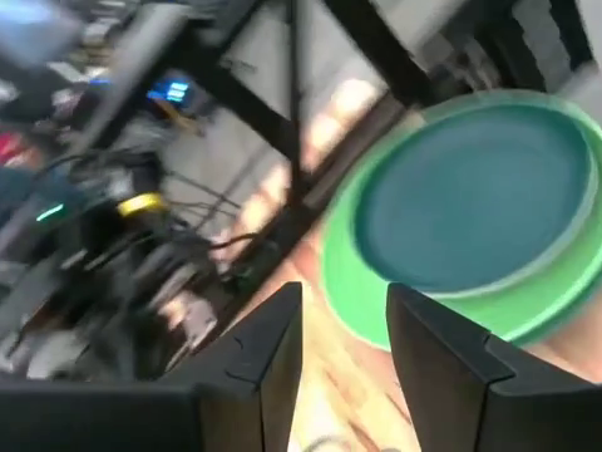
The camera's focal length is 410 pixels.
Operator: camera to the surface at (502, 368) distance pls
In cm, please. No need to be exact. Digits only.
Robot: 6
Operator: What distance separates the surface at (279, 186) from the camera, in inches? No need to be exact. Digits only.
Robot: 24
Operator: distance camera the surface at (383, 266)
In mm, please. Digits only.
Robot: 346
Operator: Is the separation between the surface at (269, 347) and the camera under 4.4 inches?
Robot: yes
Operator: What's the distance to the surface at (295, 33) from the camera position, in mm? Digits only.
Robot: 410
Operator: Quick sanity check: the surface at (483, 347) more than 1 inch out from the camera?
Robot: yes
